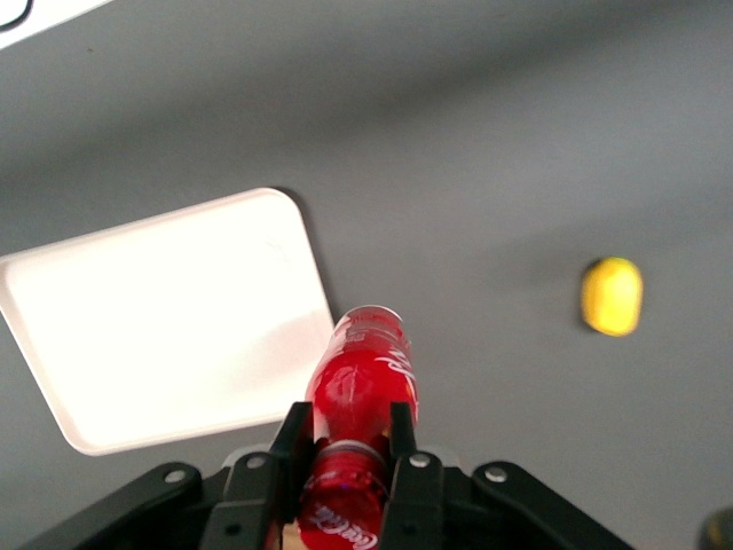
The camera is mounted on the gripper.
[INFO] viewer distance to the cream-white tray at x=160, y=315: 20.0 in
[INFO] depth to the spot at pixel x=273, y=435: 21.6 in
[INFO] the spot at pixel x=567, y=454 camera depth: 21.2 in
[INFO] the bottle at x=363, y=384 observed depth: 6.8 in
[INFO] nearer of the spot at pixel x=392, y=374 and the spot at pixel x=144, y=189: the spot at pixel x=392, y=374
